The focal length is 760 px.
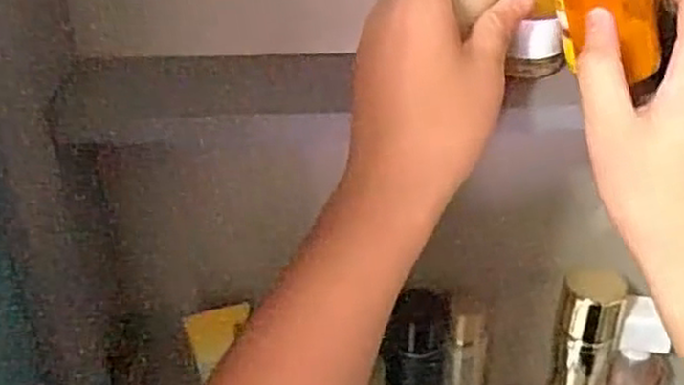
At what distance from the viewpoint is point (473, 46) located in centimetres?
36.5

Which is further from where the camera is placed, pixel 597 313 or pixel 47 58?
pixel 597 313

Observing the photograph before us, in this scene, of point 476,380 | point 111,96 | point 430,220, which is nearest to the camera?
point 430,220

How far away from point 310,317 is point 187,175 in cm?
23.0

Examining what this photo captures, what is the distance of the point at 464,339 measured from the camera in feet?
1.843

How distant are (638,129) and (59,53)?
1.012ft

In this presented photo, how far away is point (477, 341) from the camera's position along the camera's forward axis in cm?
56.3

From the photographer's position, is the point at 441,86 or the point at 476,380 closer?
the point at 441,86

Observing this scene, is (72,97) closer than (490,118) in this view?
No

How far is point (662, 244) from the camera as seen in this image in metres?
0.334

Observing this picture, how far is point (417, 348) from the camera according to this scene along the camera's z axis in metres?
0.560

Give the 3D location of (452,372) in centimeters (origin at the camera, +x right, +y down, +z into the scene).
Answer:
(8.5, 13.7, 57.7)

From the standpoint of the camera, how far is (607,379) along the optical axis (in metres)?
0.590

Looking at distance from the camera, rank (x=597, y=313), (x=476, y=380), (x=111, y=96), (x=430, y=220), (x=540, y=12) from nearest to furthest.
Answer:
1. (x=430, y=220)
2. (x=540, y=12)
3. (x=111, y=96)
4. (x=597, y=313)
5. (x=476, y=380)

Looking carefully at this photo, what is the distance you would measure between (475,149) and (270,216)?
226 mm

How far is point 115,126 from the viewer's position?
1.529 ft

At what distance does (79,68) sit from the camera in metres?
0.436

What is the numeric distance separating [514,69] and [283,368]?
225mm

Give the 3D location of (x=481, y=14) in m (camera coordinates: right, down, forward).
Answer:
(0.072, -0.092, 0.383)

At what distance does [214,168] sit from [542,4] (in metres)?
0.240

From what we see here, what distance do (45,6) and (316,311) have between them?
9.47 inches

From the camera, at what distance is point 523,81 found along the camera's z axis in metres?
0.434

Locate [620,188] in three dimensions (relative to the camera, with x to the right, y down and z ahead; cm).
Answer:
(12.8, -0.2, 34.0)
